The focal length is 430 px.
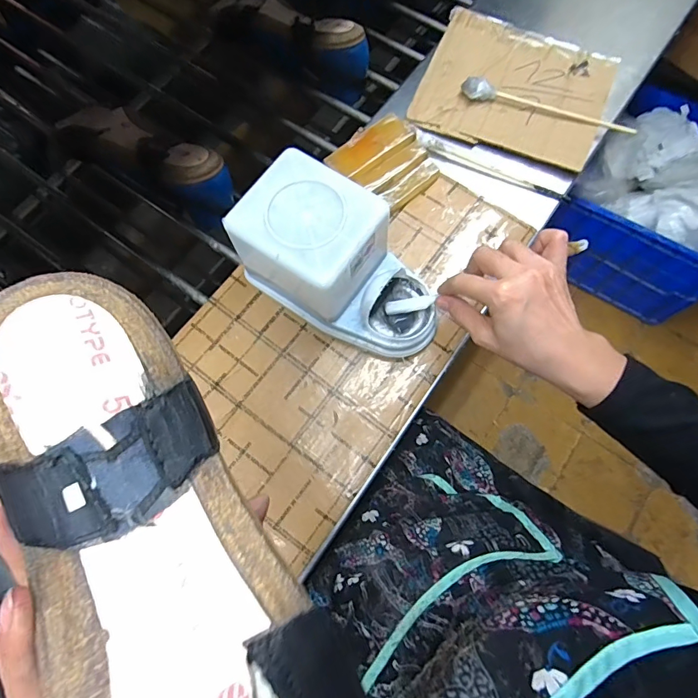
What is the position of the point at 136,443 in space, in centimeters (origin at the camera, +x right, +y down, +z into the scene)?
(-7.0, 3.1, 14.2)

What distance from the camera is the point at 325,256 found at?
34.2 cm

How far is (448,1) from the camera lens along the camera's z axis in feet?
2.157

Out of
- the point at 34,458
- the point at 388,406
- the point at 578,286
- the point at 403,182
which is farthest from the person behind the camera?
the point at 578,286

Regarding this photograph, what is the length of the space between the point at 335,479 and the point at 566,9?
68.6 centimetres

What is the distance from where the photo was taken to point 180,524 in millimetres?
137

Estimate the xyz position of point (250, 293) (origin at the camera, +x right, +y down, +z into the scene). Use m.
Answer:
(-0.101, -0.057, 0.445)

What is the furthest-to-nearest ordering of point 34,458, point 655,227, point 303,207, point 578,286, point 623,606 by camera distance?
1. point 578,286
2. point 655,227
3. point 303,207
4. point 623,606
5. point 34,458

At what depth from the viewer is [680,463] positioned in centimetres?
31.9

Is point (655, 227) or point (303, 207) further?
point (655, 227)

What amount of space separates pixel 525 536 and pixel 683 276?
1006 millimetres

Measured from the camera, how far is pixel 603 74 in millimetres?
521

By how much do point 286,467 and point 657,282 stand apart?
1.155 metres

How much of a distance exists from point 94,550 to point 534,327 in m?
0.294

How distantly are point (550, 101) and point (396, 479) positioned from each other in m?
0.473

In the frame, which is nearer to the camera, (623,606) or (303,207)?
(623,606)

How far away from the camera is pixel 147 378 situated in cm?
15.0

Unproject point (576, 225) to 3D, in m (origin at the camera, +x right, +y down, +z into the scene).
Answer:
(0.561, -0.304, 1.071)

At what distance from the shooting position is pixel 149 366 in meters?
0.152

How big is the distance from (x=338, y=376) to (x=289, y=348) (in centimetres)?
5.7

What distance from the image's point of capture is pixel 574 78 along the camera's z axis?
523 millimetres

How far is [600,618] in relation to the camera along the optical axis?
0.677 feet

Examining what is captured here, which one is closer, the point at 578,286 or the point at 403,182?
the point at 403,182
